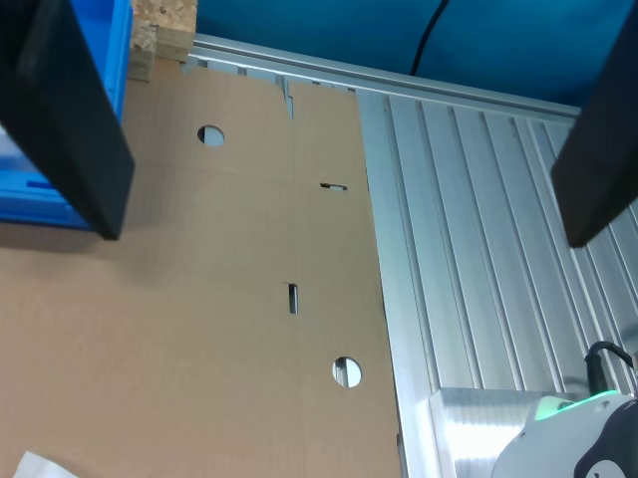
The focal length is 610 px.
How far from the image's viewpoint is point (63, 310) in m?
0.443

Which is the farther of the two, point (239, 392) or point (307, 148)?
point (307, 148)

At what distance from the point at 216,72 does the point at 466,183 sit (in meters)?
0.281

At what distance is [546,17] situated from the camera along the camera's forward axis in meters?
0.699

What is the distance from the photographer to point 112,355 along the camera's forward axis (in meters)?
0.437

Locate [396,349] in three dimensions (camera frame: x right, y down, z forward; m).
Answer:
(0.062, 0.093, 0.512)

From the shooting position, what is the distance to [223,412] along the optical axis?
1.439 ft

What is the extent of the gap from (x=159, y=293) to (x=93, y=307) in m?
0.048

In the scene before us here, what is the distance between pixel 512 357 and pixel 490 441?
93 mm

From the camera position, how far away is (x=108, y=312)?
45.2 centimetres

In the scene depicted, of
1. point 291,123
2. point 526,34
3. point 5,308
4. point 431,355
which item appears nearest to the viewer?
point 5,308

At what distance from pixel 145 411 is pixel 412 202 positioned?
0.320m

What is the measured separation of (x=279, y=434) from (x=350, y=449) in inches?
2.13

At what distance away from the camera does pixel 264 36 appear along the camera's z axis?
2.257 feet

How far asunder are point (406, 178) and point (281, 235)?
0.526 ft

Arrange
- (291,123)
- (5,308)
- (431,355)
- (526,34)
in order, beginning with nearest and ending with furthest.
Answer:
1. (5,308)
2. (431,355)
3. (291,123)
4. (526,34)

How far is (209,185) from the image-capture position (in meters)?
0.542

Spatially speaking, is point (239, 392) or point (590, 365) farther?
point (590, 365)

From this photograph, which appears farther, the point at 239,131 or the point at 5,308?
the point at 239,131

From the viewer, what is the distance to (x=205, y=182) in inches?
21.36

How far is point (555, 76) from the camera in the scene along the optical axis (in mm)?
774

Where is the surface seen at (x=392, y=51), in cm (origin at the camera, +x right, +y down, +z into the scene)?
(8.2, -21.7, 71.9)

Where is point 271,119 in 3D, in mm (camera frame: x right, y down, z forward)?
(-50, -117, 609)
